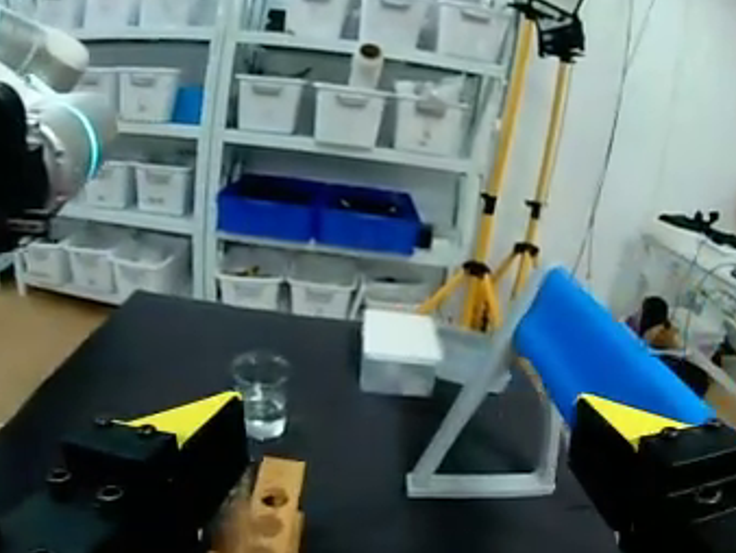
1. Which would the camera see as farther away: the spot at pixel (388, 220) or the spot at pixel (244, 275)?
A. the spot at pixel (244, 275)
B. the spot at pixel (388, 220)
A.
2. Of the spot at pixel (523, 170) and the spot at pixel (310, 220), is the latter farther from the camera?
A. Yes
B. No
B.
3. distance from camera to the spot at pixel (393, 188)?
A. 1.50 metres
B. 0.93 metres
C. 2.40 metres
C.
4. Check whether the spot at pixel (303, 140) lies at a greater depth than the spot at pixel (554, 251).
A. Yes
B. No
B.
5. Judging from the image, how far is the spot at pixel (393, 188) from the spot at pixel (523, 170)?
A. 0.71 metres
B. 1.51 metres
A.
